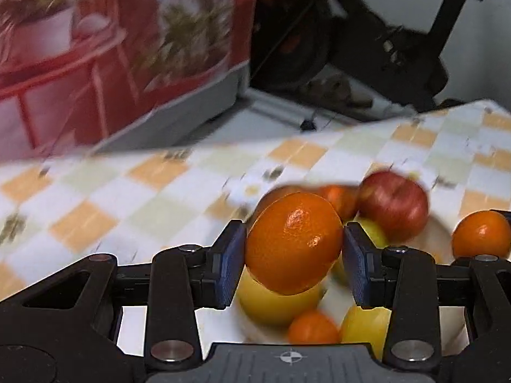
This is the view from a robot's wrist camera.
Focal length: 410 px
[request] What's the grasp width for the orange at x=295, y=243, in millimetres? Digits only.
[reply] 33
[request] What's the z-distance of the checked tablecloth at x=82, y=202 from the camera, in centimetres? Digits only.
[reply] 37.2
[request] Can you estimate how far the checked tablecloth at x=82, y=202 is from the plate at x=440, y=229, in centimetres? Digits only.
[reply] 34.5
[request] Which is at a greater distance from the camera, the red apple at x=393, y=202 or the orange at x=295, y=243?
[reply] red apple
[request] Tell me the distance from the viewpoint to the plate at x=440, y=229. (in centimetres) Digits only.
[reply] 33.8
